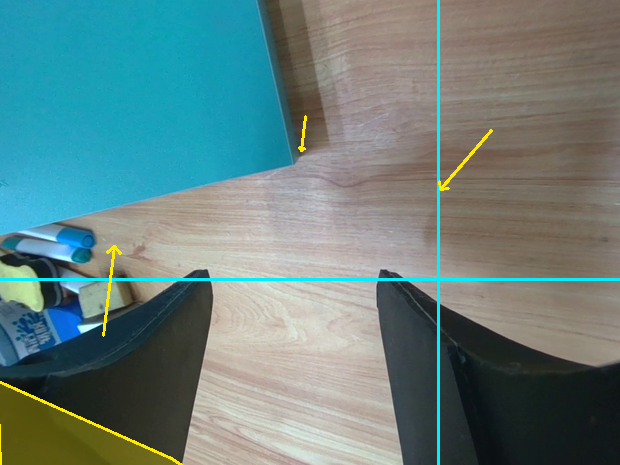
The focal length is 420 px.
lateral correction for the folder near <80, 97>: 7.9 cm left
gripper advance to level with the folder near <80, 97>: 5.3 cm
